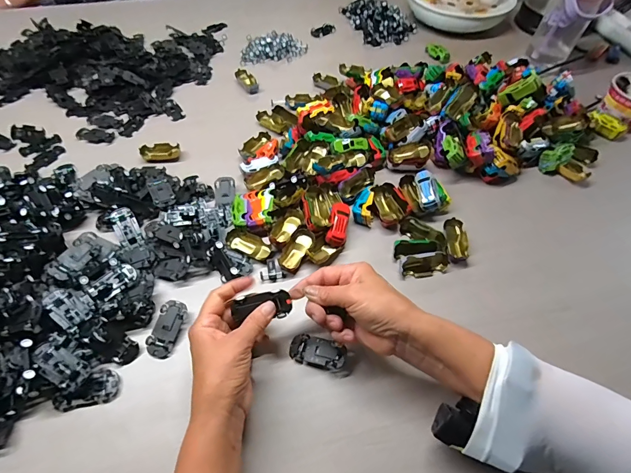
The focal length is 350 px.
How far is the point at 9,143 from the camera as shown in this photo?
59.2cm

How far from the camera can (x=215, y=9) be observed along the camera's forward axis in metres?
0.904

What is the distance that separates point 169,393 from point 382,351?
23.4 centimetres

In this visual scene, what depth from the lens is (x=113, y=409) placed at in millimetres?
365

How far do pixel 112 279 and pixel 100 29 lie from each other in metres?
0.614

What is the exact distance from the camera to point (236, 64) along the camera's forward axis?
76.6 centimetres

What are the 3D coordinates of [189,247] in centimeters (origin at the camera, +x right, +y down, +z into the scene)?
(-16.6, 1.5, 45.7)

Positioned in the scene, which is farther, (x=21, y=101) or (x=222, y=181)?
(x=21, y=101)

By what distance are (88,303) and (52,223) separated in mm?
141

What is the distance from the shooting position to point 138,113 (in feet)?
2.121

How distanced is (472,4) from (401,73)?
362mm

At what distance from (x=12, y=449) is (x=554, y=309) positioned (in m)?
0.706

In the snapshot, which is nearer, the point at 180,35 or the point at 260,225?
the point at 260,225

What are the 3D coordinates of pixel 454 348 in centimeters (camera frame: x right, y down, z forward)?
(12.7, 10.3, 32.6)

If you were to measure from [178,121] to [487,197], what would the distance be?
1.838 feet

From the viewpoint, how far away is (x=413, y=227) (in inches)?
20.68

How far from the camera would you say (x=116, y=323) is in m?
0.398

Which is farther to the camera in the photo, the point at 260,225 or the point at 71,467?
the point at 260,225

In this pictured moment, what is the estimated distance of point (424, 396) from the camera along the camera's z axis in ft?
1.242

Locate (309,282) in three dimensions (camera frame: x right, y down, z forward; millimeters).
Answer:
(-7, 51, 389)

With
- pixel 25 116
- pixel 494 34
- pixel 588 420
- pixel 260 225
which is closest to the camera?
pixel 588 420

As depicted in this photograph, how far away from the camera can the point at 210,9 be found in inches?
35.68

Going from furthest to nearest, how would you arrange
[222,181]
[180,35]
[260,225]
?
[180,35], [222,181], [260,225]
